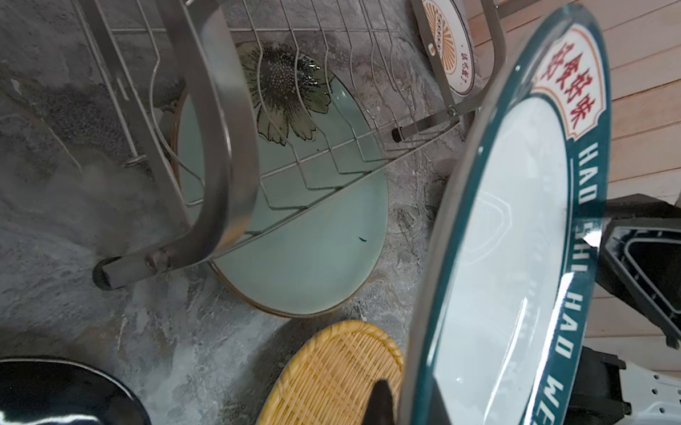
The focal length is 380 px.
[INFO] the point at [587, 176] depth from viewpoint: 18.7 centimetres
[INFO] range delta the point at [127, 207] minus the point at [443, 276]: 16.4 centimetres
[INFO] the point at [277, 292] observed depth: 28.1 centimetres
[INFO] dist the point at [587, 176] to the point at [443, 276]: 16.1 centimetres
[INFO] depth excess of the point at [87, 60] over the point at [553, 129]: 7.8 centimetres
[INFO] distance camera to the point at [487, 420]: 17.3 centimetres
